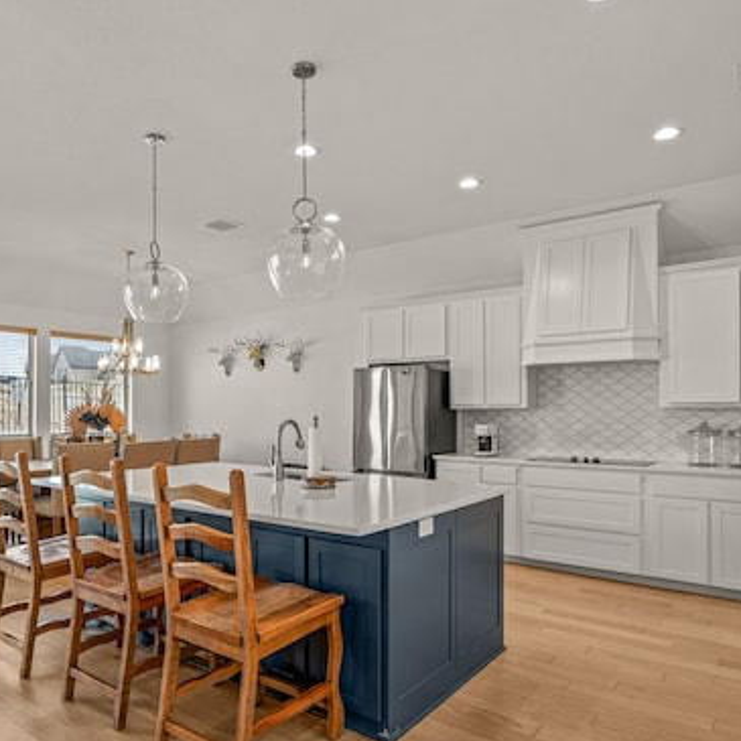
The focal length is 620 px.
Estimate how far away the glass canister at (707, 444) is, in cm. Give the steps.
Endpoints: (704, 421), (704, 466)
Actual span: about 33.6 cm
Span in the image = 466 - 421 = 45 px
Distance = focal length * actual span / span in the image = 620 * 33.6 / 45 = 462.9 cm
